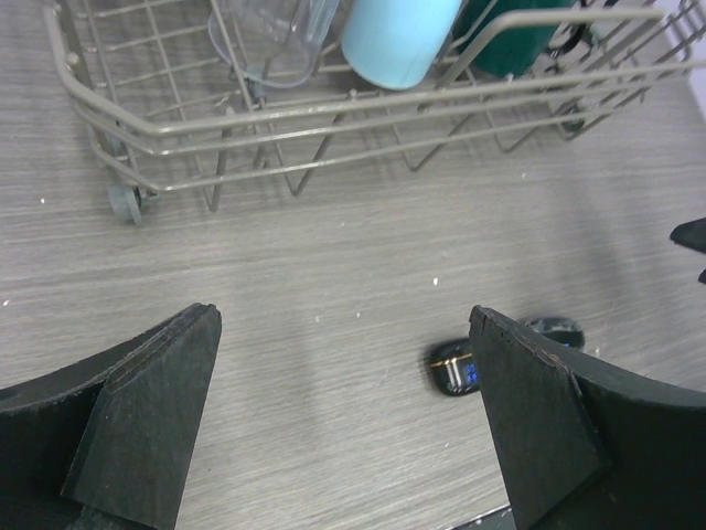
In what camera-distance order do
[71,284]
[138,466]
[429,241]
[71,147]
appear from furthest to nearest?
1. [429,241]
2. [71,147]
3. [71,284]
4. [138,466]

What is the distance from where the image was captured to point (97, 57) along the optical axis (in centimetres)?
33.1

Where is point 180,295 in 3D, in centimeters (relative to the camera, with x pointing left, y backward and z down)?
(12.3, -30.5, 2.0)

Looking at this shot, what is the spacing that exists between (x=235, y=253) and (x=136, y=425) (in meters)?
0.242

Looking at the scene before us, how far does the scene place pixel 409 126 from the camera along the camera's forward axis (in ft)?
1.381

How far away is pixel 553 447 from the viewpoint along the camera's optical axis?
9.1 cm

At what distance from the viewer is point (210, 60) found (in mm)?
357

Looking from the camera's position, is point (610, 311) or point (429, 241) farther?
point (610, 311)

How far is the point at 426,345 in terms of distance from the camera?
359 millimetres

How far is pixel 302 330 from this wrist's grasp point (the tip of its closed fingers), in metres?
0.184

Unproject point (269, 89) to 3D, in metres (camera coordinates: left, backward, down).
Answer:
(0.070, -0.356, -0.146)

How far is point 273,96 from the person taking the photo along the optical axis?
1.175ft

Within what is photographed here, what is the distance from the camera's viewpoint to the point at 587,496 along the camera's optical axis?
0.257 feet

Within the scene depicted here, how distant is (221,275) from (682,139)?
0.627 meters

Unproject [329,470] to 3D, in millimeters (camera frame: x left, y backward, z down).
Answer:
(18, -304, 144)

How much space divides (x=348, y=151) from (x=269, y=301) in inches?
6.09

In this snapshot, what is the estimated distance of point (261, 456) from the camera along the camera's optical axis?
293mm

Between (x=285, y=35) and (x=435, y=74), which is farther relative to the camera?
(x=435, y=74)

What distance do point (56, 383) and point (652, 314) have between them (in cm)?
53.4

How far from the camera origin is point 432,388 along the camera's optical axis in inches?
13.75

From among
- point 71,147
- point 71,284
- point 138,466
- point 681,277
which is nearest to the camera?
point 138,466

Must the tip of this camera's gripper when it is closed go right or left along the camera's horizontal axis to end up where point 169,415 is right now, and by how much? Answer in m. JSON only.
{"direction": "left", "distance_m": 0.044}

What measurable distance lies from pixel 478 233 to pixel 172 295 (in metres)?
0.273

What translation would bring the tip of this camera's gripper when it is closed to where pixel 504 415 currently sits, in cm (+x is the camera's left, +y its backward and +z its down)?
(-4.5, 3.0, 2.3)

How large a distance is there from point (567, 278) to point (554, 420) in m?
0.384

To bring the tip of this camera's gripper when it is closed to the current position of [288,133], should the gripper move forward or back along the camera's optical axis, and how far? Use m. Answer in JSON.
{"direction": "forward", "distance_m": 0.069}

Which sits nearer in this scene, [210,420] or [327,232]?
[210,420]
